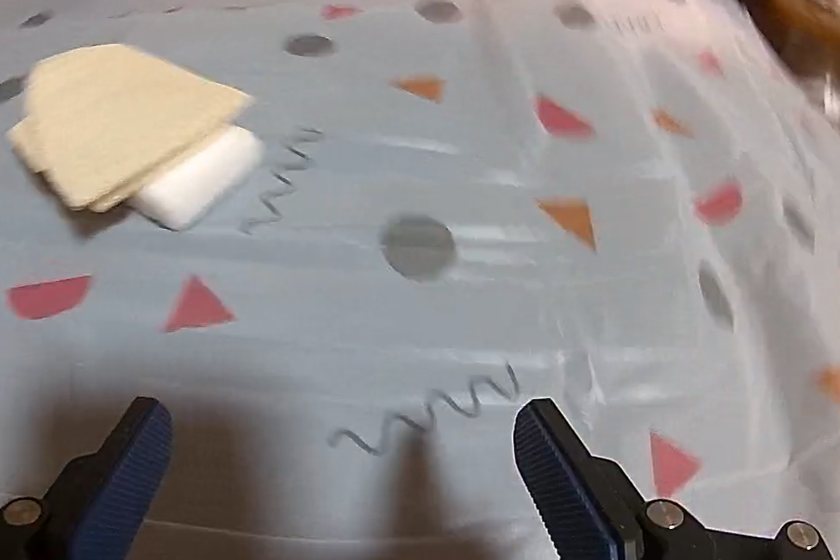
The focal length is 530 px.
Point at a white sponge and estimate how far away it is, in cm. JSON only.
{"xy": [204, 176], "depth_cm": 21.4}
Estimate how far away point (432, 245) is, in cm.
21.5
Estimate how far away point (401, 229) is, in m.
0.220
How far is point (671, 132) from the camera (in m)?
0.259
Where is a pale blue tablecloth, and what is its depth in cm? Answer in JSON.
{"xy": [432, 314], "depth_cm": 19.5}
